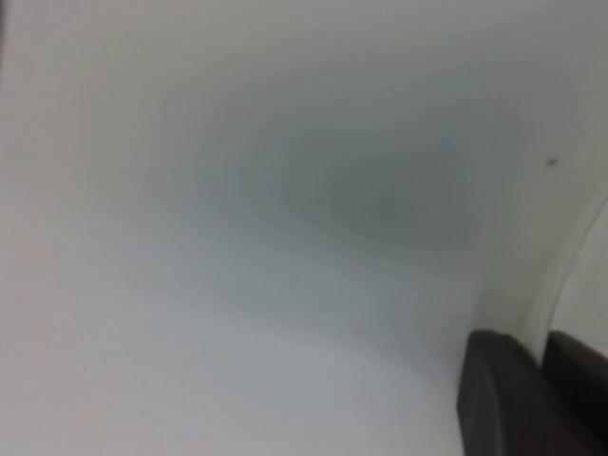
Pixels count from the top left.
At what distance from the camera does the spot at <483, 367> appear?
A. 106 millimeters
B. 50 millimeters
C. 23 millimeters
A. 106 millimeters

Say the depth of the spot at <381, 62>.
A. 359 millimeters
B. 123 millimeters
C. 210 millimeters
B. 123 millimeters

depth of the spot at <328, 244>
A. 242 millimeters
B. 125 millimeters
B. 125 millimeters

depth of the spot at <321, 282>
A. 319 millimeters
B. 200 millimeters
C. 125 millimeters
C. 125 millimeters

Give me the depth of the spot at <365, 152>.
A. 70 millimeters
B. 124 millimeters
B. 124 millimeters

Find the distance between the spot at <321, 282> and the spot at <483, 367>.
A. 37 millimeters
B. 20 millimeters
A. 37 millimeters

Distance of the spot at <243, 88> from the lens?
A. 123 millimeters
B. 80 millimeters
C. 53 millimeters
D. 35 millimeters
A. 123 millimeters

